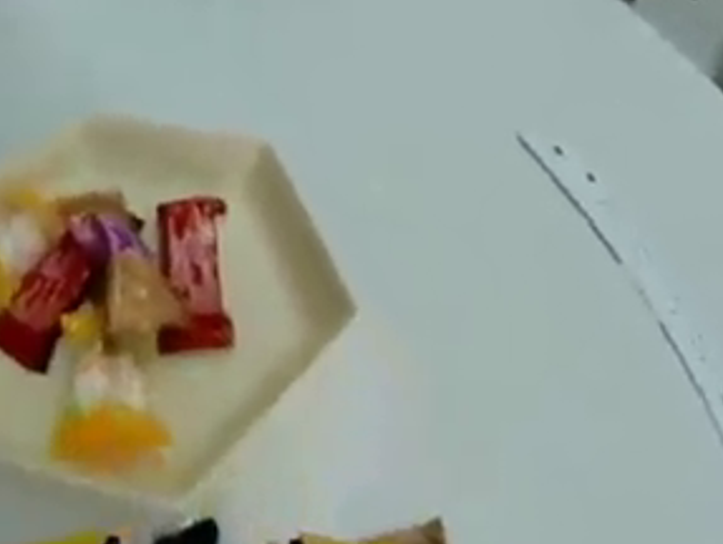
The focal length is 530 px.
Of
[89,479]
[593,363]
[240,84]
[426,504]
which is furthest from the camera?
[240,84]

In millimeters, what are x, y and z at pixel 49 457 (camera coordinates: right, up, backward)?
(-125, -77, -182)

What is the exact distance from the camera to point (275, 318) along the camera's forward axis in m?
0.257

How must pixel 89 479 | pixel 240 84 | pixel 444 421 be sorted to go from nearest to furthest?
1. pixel 89 479
2. pixel 444 421
3. pixel 240 84

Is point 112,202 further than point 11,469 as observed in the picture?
Yes

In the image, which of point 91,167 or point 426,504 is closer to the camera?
point 426,504

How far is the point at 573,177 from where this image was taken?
40.9 cm

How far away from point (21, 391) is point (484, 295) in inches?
9.99

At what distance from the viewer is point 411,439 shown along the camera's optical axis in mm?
248

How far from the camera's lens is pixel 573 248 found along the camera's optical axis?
360 millimetres

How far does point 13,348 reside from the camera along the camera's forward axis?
20.5cm

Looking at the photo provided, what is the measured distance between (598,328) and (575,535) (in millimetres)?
133

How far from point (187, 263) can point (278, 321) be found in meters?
0.052

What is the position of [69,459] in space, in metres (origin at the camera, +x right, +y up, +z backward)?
(-0.114, -0.076, -0.182)

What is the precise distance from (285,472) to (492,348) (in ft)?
0.440

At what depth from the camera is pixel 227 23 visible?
0.418 m

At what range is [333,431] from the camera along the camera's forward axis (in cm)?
24.0

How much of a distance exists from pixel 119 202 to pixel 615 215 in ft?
1.190

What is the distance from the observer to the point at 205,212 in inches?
10.45

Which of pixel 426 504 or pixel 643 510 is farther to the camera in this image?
pixel 643 510

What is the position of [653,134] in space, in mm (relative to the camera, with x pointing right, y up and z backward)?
(331, 149, -513)

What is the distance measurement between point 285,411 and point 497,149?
265 millimetres

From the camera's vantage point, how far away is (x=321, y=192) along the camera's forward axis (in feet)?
1.059
